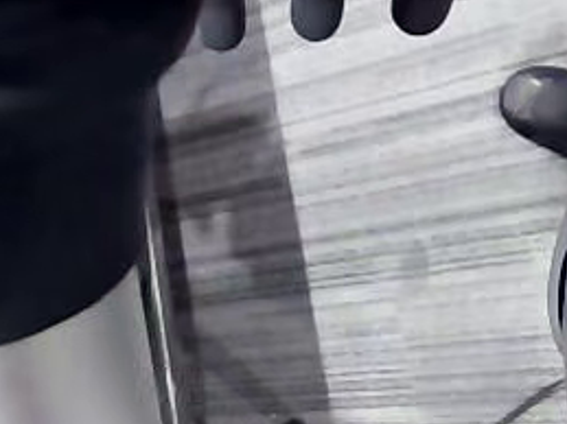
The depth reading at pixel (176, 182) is 27.8 inches.
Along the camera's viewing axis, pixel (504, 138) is 22.0 inches out.
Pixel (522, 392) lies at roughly 23.0 inches from the camera.
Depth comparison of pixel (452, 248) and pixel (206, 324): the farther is pixel (206, 324).
